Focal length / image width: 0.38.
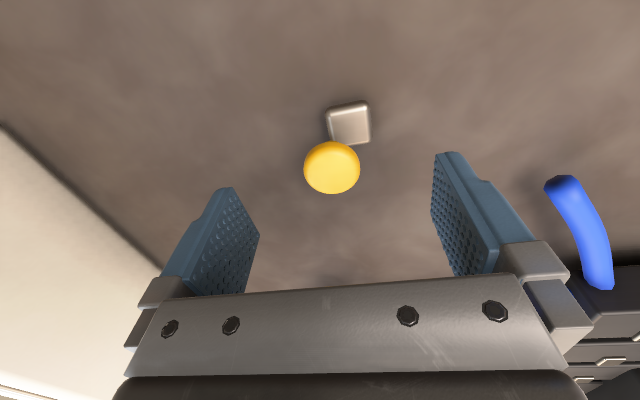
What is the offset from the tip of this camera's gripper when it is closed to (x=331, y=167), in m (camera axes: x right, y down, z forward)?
(-0.001, -0.018, 0.008)

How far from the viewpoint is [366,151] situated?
6.70 inches

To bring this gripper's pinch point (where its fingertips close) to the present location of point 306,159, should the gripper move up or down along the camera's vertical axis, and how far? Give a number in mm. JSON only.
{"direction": "up", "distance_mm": 22}

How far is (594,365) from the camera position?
0.26 metres

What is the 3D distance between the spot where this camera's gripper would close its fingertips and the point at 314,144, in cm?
5.3

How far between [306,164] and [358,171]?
0.03 meters

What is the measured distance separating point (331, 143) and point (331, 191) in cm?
2.9

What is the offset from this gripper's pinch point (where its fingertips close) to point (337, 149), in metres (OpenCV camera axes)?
(0.002, -0.026, 0.002)

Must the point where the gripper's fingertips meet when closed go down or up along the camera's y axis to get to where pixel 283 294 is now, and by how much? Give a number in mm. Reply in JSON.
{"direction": "down", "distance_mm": 25}

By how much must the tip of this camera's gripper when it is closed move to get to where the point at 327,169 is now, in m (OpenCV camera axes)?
(-0.003, -0.017, 0.009)

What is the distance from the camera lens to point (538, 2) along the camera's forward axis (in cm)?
11.5

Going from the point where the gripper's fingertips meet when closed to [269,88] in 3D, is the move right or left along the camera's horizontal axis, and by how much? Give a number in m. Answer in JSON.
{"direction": "left", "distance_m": 0.036}

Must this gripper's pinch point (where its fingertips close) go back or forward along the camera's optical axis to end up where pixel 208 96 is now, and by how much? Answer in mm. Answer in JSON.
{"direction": "forward", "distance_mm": 19}

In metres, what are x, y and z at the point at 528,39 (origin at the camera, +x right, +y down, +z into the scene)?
(0.101, -0.078, 0.125)

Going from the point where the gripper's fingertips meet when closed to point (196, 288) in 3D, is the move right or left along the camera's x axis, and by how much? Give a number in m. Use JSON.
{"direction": "left", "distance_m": 0.052}

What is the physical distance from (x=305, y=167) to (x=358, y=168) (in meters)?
0.03

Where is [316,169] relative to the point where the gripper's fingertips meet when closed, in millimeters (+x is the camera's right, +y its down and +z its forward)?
(-9, -17, 9)

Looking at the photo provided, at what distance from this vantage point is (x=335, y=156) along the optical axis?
0.13 meters

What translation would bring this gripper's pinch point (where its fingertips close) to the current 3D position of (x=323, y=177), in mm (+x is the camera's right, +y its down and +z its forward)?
(-5, -13, 12)

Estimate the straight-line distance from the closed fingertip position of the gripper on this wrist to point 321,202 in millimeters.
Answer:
72
